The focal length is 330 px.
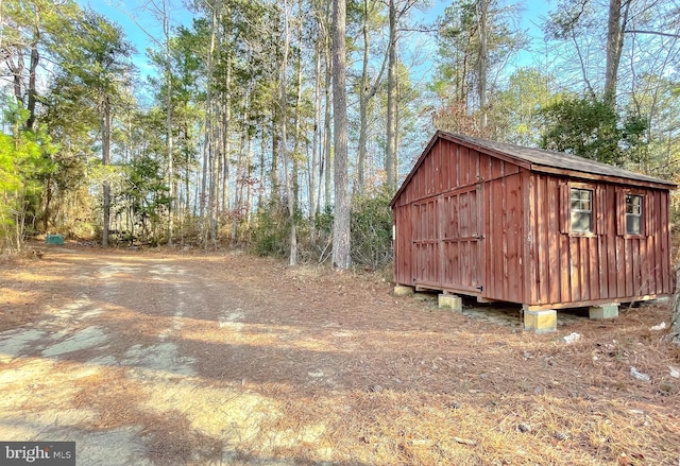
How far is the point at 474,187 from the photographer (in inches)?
258

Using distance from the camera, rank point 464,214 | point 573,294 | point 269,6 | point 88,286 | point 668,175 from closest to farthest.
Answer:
point 573,294 → point 464,214 → point 88,286 → point 668,175 → point 269,6

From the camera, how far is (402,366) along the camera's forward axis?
369cm

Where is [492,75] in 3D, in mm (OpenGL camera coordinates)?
(8113, 8367, -17672)

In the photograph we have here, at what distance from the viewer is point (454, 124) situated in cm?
1498

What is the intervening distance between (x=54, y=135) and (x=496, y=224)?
954 inches

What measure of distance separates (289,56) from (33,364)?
14.9 meters

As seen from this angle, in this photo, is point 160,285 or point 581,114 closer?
point 160,285

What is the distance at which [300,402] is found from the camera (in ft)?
9.45

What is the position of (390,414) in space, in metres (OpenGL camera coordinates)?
(0.40, -1.45, -2.65)

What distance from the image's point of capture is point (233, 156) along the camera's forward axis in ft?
90.4

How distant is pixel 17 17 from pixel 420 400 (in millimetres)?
22212

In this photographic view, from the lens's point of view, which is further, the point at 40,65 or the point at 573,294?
the point at 40,65

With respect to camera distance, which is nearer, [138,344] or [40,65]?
[138,344]

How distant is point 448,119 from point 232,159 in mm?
18144

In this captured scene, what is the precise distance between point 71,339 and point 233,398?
10.6ft

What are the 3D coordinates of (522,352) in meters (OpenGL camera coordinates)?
(2.28, -1.51, -4.16)

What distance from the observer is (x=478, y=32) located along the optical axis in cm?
1658

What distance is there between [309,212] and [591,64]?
13.7 metres

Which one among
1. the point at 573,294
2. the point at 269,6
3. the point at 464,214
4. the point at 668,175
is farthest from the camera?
the point at 269,6

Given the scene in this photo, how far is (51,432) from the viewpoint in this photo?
2.44 m

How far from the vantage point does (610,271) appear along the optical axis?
20.2 ft

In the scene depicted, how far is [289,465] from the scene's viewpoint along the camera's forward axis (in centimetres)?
209
